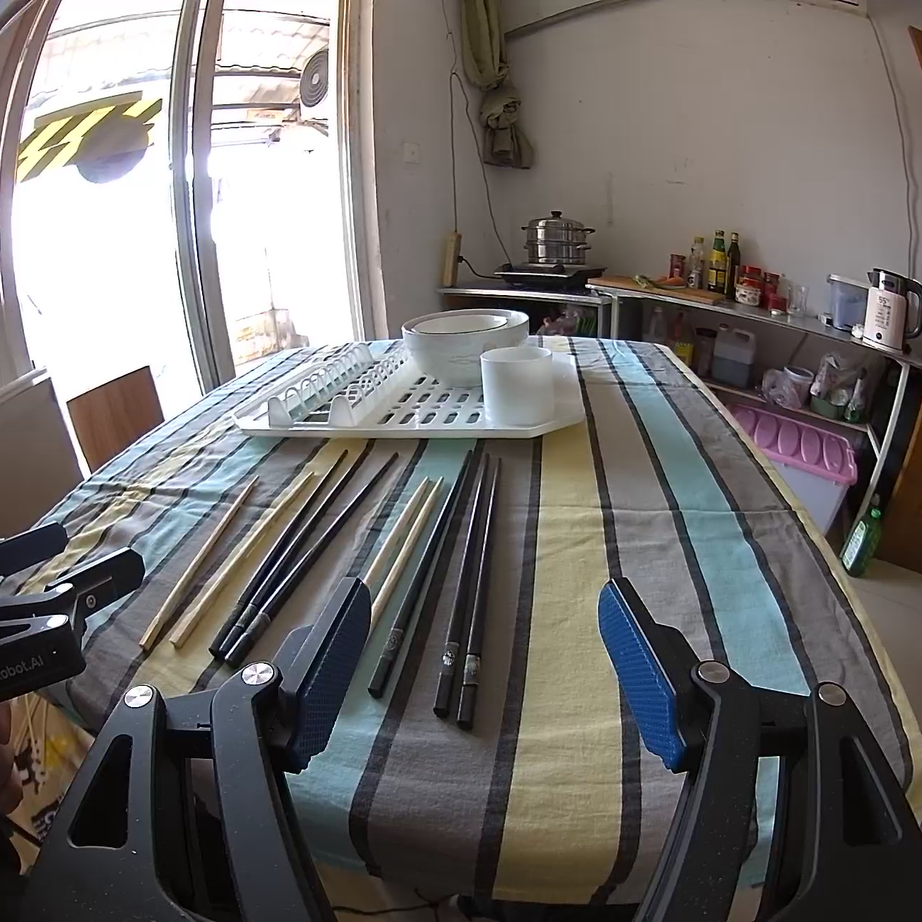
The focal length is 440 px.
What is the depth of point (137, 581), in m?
0.144
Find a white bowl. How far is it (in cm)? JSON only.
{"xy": [446, 344], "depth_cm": 46.0}
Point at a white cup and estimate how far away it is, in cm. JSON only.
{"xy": [517, 372], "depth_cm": 37.7}
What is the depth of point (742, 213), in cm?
123.0
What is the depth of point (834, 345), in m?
1.121
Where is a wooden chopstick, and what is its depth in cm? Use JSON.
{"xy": [158, 622], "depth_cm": 20.2}
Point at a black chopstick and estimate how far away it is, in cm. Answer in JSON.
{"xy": [469, 686], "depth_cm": 18.0}
